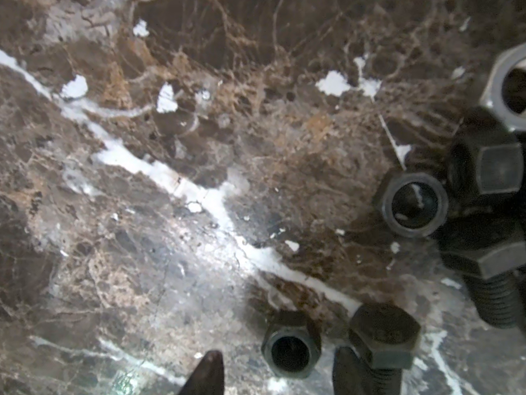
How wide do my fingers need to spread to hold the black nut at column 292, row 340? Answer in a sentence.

A grasp on the black nut at column 292, row 340 requires a jaw opening of about 2 centimeters.

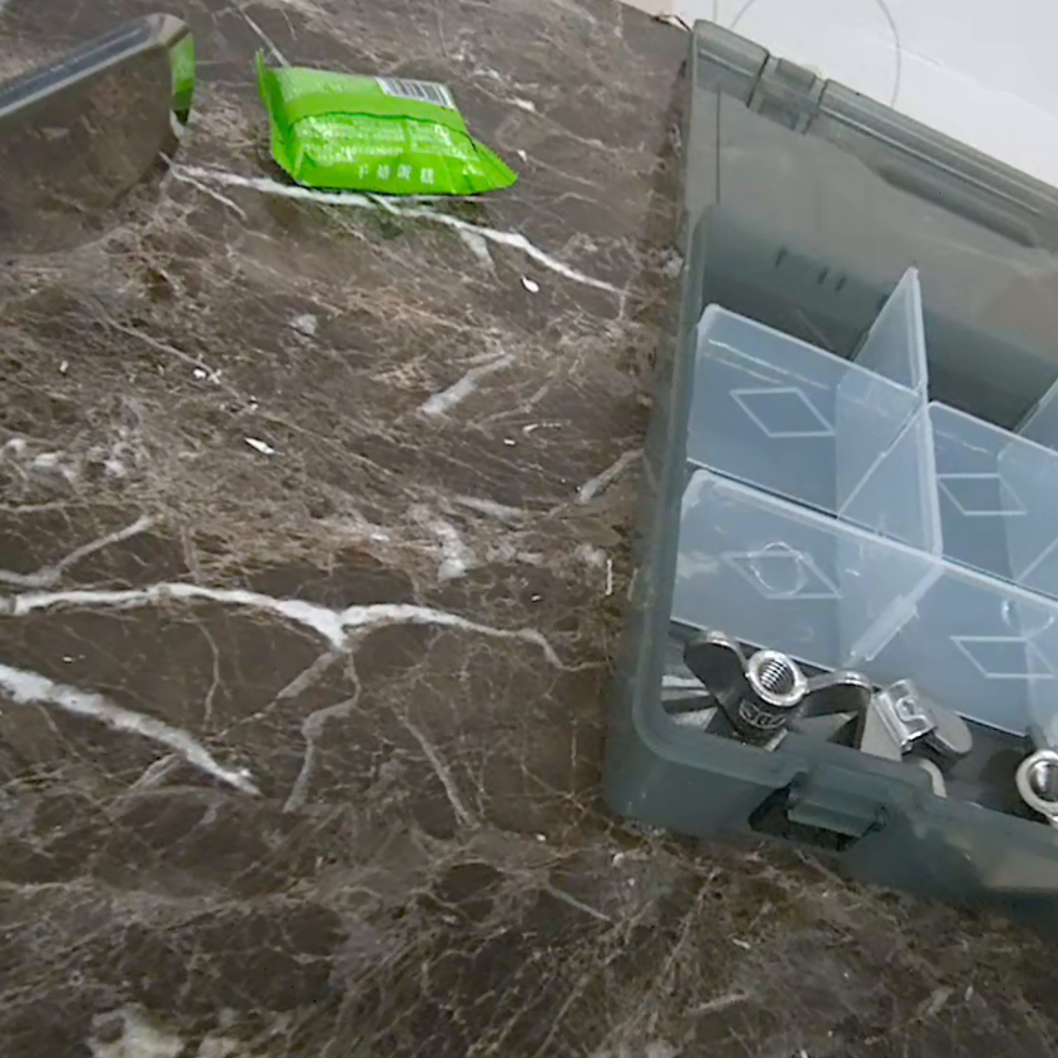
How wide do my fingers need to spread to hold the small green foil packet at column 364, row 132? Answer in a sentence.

A grasp on the small green foil packet at column 364, row 132 requires a jaw opening of about 4 centimeters.

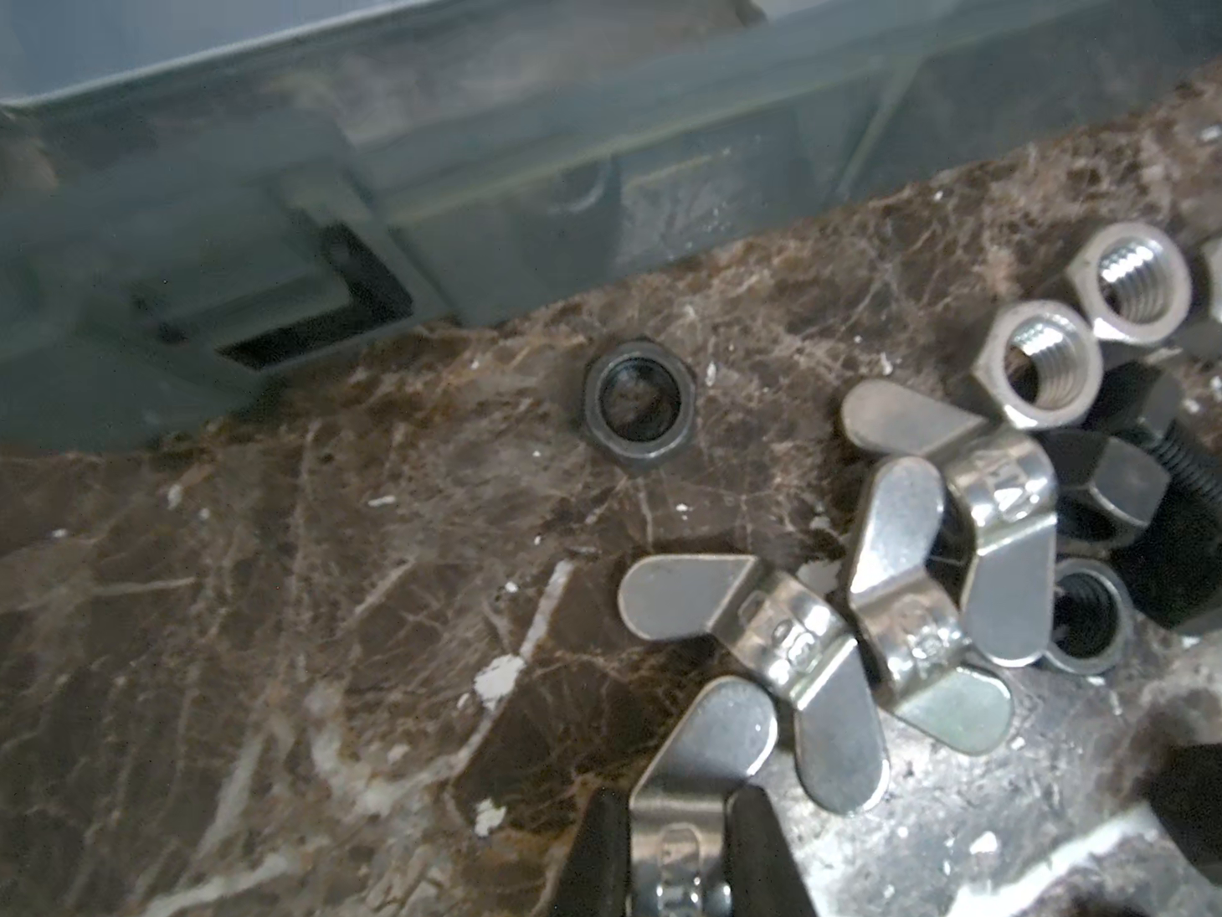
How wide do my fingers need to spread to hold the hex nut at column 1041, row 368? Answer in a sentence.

A grasp on the hex nut at column 1041, row 368 requires a jaw opening of about 2 centimeters.

